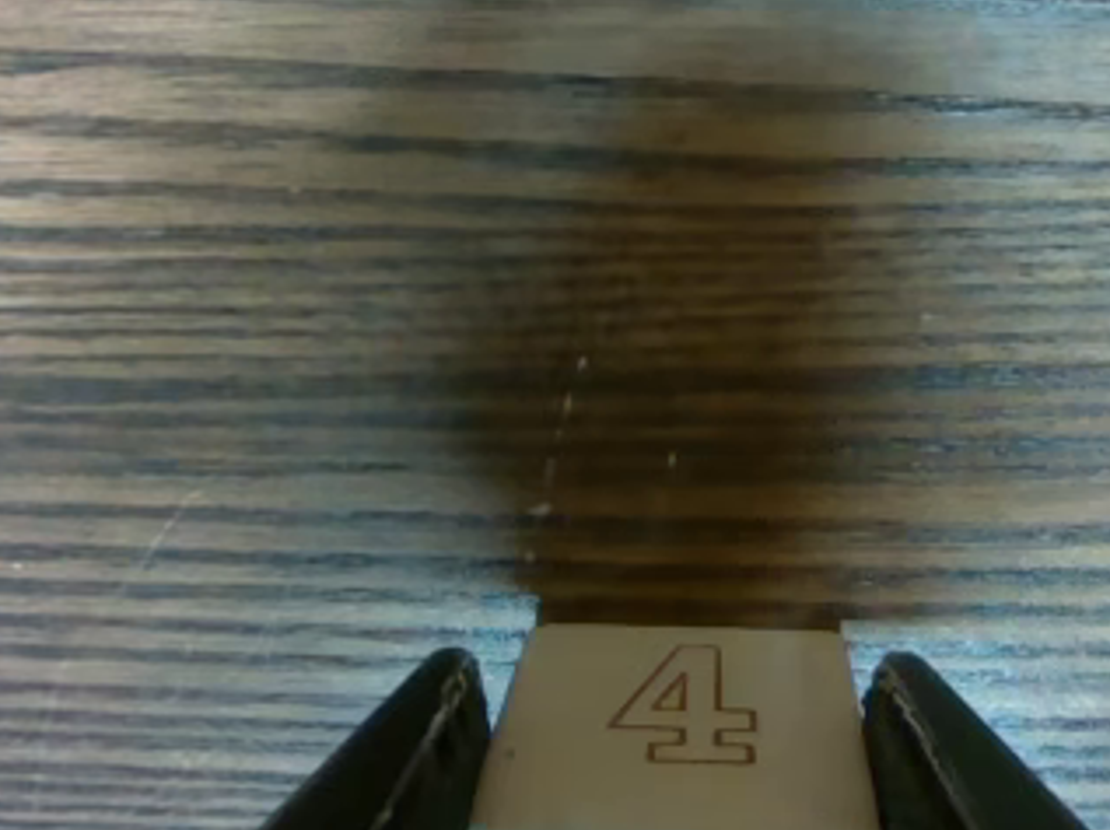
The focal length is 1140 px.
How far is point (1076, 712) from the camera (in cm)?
11.0
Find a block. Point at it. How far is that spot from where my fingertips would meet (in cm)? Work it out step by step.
Where the fingertips would meet: at (670, 717), depth ≈ 9.5 cm
Block: at (677, 807), depth ≈ 8.0 cm
Ahead = object depth − fingertip depth = 8.0 − 9.5 = -1.5 cm
Right of the fingertips ≈ 0.1 cm
Down from the fingertips ≈ 0.1 cm
Total distance = √(ahead² + right² + down²) = √((-1.5)² + 0.1² + 0.1²) = 1.5 cm
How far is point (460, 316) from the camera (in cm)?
10.5
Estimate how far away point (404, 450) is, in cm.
10.8
